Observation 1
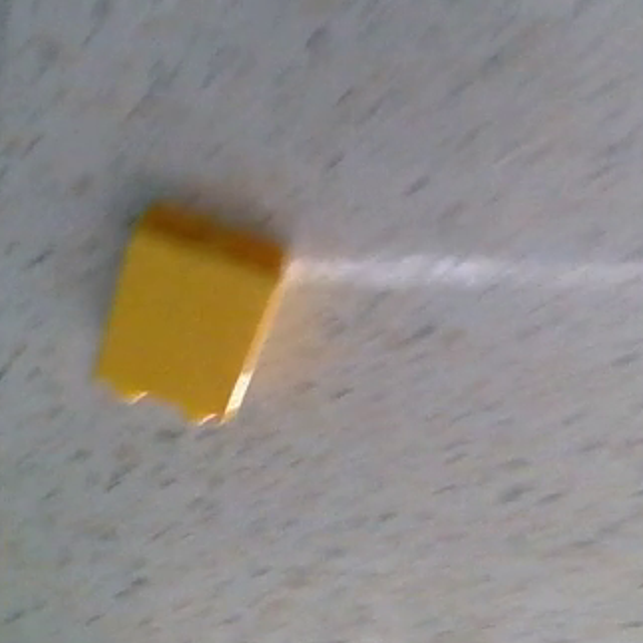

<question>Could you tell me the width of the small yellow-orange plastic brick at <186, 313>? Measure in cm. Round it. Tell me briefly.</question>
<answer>Maybe 3 centimetres.</answer>
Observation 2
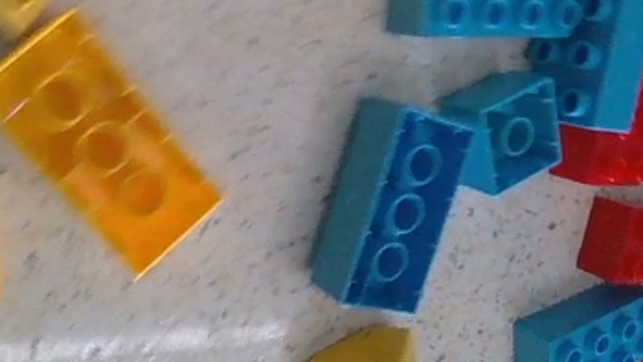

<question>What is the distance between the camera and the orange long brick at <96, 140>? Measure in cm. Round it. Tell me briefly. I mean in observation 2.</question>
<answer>Looks like 18 centimetres.</answer>
